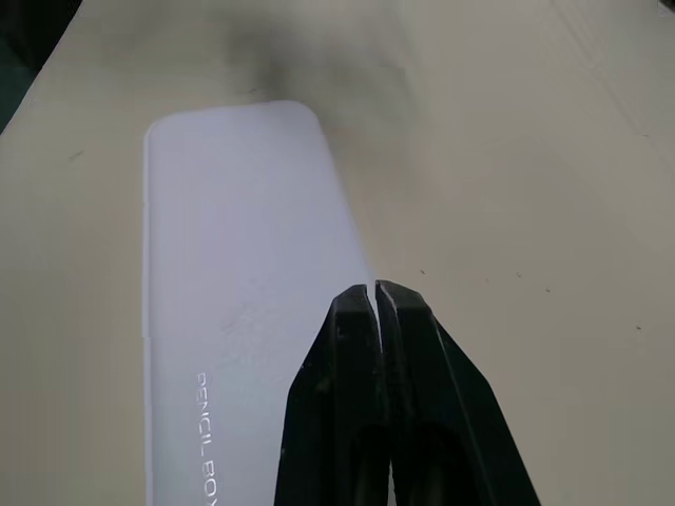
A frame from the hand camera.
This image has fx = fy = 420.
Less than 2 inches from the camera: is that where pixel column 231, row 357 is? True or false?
False
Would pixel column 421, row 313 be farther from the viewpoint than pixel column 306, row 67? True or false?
False
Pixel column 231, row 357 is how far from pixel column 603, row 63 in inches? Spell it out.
Thirteen inches
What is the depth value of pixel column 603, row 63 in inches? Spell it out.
Twelve inches
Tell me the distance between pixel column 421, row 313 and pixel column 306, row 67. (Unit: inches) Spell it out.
Nine inches
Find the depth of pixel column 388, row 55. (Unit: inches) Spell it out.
Eleven inches
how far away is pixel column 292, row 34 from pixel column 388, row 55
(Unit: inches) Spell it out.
Three inches
